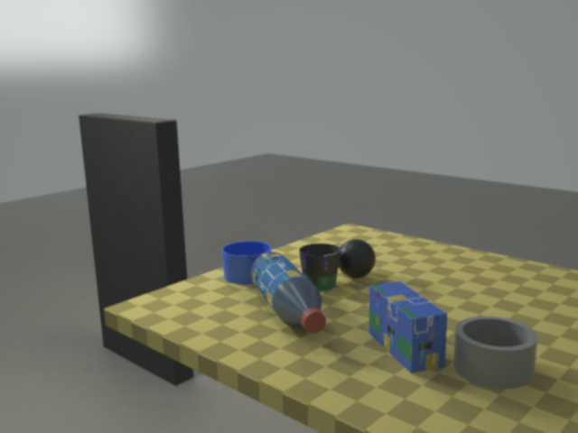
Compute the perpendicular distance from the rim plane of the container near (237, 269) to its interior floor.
4.8 cm
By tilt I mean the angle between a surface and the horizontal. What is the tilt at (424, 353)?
90 deg
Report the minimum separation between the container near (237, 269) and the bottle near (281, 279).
4.0 cm
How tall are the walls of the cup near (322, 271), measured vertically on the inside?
5.8 cm
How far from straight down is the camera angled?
75 deg
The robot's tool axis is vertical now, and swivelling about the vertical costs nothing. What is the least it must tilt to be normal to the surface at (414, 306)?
0 deg
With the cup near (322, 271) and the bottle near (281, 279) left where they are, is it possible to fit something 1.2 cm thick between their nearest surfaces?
Yes
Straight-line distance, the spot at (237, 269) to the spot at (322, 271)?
14.5 cm
